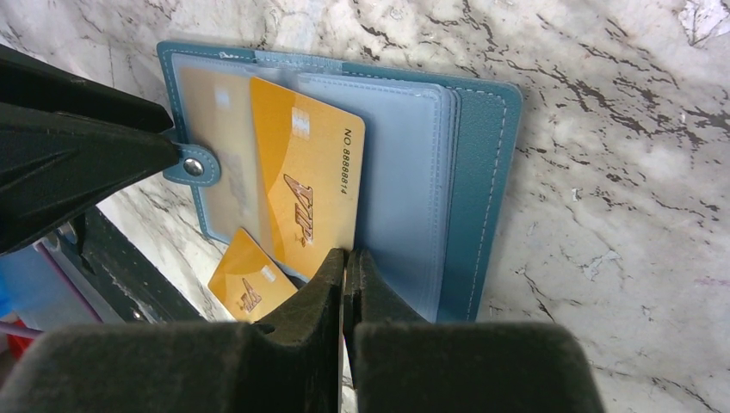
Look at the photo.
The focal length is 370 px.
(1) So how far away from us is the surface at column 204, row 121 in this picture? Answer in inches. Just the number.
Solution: 6.5
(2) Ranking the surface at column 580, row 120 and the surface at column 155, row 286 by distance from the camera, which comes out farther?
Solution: surface at column 155, row 286
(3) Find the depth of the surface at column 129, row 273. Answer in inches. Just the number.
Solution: 12.6
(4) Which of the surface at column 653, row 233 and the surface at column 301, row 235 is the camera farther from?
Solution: surface at column 301, row 235
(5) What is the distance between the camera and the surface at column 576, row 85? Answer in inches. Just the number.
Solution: 3.7
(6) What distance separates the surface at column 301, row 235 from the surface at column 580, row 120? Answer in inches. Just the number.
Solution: 4.3
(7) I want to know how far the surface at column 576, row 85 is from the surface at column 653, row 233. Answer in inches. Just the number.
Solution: 1.8
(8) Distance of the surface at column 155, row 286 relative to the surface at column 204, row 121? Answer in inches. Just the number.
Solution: 7.7
